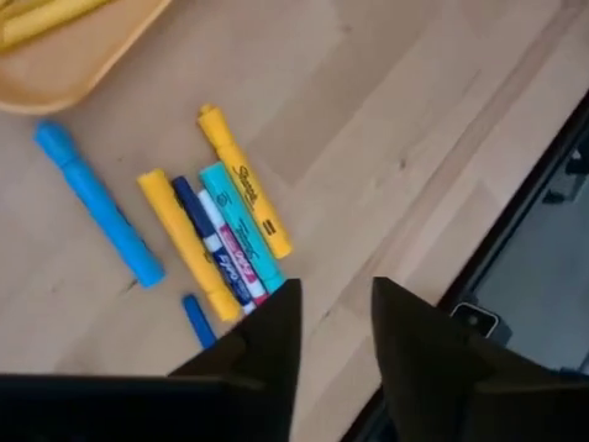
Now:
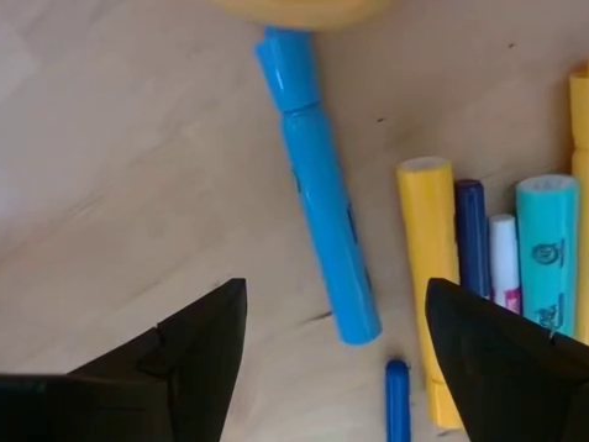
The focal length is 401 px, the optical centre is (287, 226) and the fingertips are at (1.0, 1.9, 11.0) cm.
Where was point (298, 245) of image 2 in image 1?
[99, 243]
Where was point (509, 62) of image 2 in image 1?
[170, 118]
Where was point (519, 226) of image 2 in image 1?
[209, 191]
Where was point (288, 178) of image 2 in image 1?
[78, 204]
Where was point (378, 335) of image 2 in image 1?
[165, 275]
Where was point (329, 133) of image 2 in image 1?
[91, 171]
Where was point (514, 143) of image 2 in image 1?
[190, 154]
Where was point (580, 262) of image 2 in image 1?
[242, 199]
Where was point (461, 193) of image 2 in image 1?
[174, 183]
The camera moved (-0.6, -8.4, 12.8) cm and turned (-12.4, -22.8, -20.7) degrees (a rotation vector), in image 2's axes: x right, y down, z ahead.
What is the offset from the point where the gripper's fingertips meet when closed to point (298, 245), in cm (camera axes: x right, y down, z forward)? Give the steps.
In image 1: (99, 243)
Lens distortion: small
Corrected for the turn = (99, 243) rotated by (12.4, 22.8, 20.7) degrees = (286, 123)
Shift in y = 123 - 245 = -122 px
Pixels from centre = 123 - 226 = -103 px
Depth = (focal length * move down - pixels from centre * move ahead) / shift = (401 * (-8.4) - (-103) * 12.8) / (-122) = (-3368.4 - (-1318.4)) / (-122) = -2050 / (-122) = 16.8 cm
Right of the camera = (x - centre x) * depth / focal length = (298 - 287) * 16.8 / 401 = 0.5 cm
Down from the camera = (y - centre y) * depth / focal length = (245 - 226) * 16.8 / 401 = 0.8 cm
From the fingertips = (right, down, depth) - fingertips = (0.5, 0.8, 16.8) - (1.0, 1.9, 11.0) = (-0.5, -1.1, 5.8) cm
Would closing now pinch that exact spot? no
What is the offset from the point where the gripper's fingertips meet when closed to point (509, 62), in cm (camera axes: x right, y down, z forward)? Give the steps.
In image 1: (170, 118)
Lens distortion: small
Corrected for the turn = (170, 118) rotated by (12.4, 22.8, 20.7) degrees = (393, 12)
Shift in x = 393 - 509 = -116 px
Pixels from centre = 393 - 287 = 106 px
Depth = (focal length * move right - pixels from centre * move ahead) / shift = (401 * (-0.6) - 106 * 12.8) / (-116) = (-240.6 - 1356.8) / (-116) = -1597.4 / (-116) = 13.8 cm
Right of the camera = (x - centre x) * depth / focal length = (509 - 287) * 13.8 / 401 = 7.6 cm
Down from the camera = (y - centre y) * depth / focal length = (62 - 226) * 13.8 / 401 = -5.6 cm
From the fingertips = (right, down, depth) - fingertips = (7.6, -5.6, 13.8) - (1.0, 1.9, 11.0) = (6.6, -7.5, 2.8) cm
Would closing now pinch that exact spot? no
